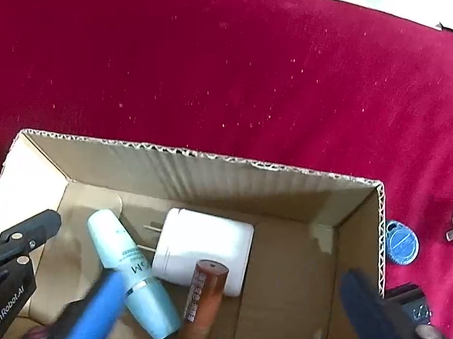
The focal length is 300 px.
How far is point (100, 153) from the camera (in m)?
0.15
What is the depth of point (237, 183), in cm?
15.0
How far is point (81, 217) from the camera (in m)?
0.19
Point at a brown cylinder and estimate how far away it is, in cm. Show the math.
Location: (206, 291)
Opposite edges: (183, 316), (213, 324)
Span in pixels = √((213 - 183)² + (324 - 316)²) = 31 px
Actual span ≈ 1.5 cm
Distance = focal length · actual span / span in pixels = 300 · 1.5 / 31 = 14.5 cm
